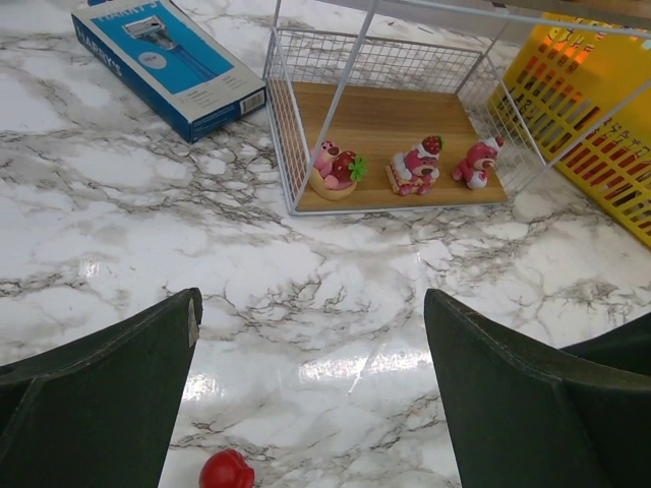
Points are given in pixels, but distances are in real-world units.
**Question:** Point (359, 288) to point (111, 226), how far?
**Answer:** about 24.6 cm

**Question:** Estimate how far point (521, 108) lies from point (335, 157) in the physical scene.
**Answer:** about 33.7 cm

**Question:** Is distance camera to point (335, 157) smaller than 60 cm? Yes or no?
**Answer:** yes

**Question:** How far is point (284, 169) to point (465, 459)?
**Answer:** about 37.7 cm

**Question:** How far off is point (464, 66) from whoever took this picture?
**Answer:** about 66.0 cm

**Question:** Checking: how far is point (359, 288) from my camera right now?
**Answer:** about 41.2 cm

